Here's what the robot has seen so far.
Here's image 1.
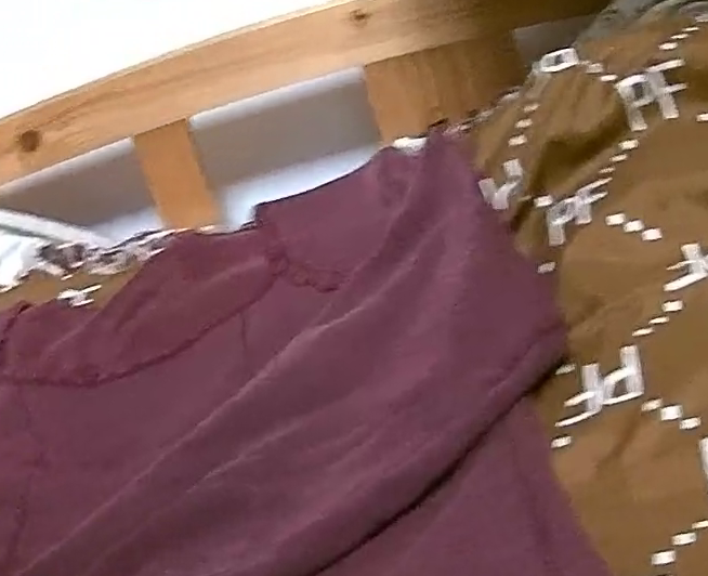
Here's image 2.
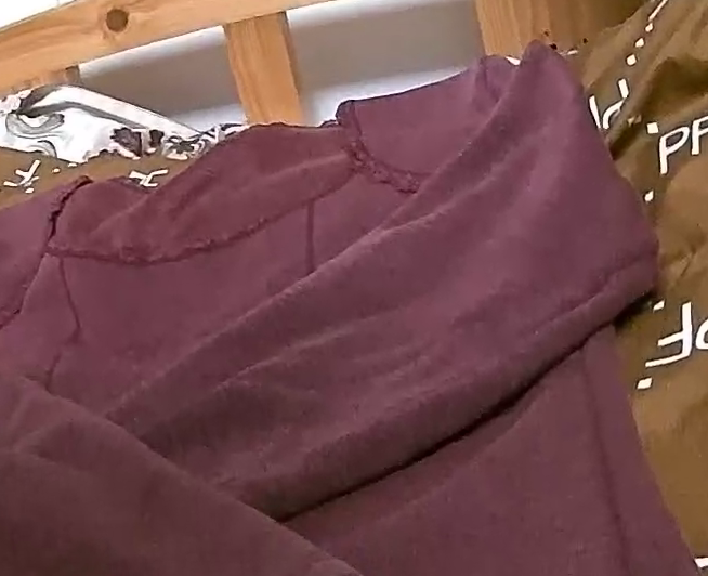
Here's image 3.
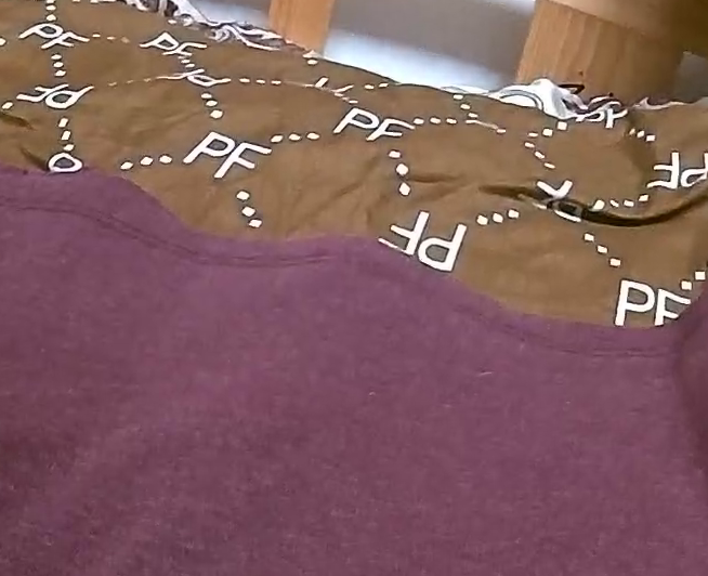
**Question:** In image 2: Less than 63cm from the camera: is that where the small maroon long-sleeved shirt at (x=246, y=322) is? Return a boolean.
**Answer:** true

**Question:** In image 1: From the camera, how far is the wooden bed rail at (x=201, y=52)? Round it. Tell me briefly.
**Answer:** 59cm.

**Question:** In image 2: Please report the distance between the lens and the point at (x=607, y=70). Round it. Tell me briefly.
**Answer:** Looks like 35cm.

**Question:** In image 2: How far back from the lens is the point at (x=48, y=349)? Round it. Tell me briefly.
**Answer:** I'd say 36cm.

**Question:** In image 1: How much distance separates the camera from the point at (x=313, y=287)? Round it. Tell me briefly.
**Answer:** 39cm.

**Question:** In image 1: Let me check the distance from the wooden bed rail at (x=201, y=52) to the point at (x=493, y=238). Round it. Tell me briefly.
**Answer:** The distance is about 34cm.

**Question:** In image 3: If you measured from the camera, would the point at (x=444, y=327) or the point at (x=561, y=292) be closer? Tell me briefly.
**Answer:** The closer one is the point at (x=444, y=327).

